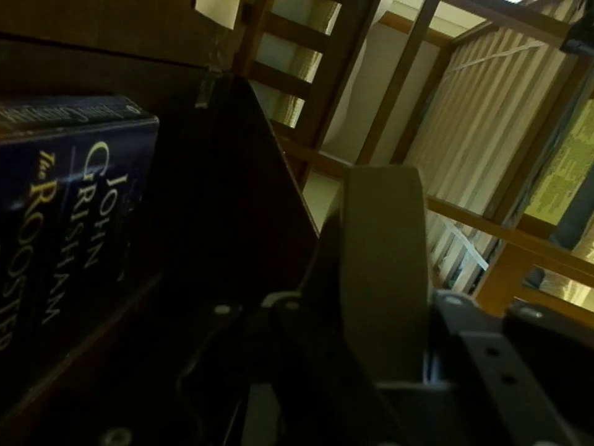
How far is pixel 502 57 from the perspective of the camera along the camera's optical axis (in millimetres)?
1699

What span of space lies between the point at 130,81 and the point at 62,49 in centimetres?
7.3

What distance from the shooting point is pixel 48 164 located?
0.543 ft

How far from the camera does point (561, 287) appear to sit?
1.08 meters

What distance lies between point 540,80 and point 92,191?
1386mm

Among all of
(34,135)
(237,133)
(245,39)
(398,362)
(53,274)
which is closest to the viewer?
(398,362)

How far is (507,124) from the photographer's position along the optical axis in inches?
56.05

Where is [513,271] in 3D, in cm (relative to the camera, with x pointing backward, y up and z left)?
(-101.5, -10.6, -47.5)

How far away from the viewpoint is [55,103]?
7.40 inches

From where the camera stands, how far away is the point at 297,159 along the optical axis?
37.75 inches

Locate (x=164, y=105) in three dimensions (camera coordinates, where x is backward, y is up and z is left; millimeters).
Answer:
(-334, 87, 98)

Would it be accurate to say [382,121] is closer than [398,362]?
No

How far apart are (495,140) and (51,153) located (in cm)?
150.5

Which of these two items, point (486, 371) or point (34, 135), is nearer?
point (486, 371)

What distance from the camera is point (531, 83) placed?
1.35 meters

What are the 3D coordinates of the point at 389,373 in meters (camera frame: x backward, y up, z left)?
(-0.128, -0.042, -0.026)

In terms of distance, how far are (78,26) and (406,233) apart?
0.17m

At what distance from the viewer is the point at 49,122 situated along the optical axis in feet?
0.55

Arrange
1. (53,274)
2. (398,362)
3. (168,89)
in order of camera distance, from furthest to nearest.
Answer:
(168,89) > (53,274) > (398,362)

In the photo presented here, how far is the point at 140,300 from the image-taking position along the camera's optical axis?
0.47 metres

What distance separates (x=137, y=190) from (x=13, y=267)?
9.9cm

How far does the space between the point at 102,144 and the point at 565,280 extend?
1139 mm

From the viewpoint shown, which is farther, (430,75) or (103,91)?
(430,75)
